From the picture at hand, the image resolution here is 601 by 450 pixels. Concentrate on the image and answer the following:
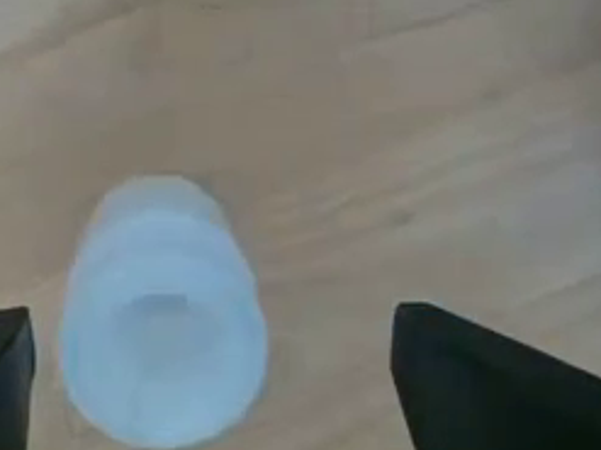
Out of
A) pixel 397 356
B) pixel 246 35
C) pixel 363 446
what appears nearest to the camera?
pixel 397 356

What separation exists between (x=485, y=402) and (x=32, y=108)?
11.5cm

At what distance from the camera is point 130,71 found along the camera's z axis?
0.17 m

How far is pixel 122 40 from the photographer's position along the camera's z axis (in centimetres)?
16.3

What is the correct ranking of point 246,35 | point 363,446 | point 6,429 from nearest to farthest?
point 6,429 < point 246,35 < point 363,446

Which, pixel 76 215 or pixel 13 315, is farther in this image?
pixel 76 215

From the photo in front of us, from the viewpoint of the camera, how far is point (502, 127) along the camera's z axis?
183 mm

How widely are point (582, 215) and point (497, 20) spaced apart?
48 mm

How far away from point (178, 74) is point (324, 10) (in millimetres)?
34

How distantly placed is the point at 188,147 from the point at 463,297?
72mm

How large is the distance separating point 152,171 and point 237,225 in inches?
0.89

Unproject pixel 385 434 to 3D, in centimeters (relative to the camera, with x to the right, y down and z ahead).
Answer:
(1.9, 5.0, 19.7)

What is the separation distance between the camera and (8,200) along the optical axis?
167 millimetres

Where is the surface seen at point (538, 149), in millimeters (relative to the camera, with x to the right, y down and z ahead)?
(51, -17, 186)

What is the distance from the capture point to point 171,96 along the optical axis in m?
0.17

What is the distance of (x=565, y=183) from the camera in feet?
0.62

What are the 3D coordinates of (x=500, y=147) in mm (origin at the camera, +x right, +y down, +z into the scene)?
(42, -17, 184)

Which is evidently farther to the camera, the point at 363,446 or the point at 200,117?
the point at 363,446

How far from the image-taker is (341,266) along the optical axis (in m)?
0.18

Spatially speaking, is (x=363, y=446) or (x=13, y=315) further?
(x=363, y=446)

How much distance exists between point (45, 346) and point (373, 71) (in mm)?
96

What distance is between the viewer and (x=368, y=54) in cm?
17.3

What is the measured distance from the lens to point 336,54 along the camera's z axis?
0.564 ft
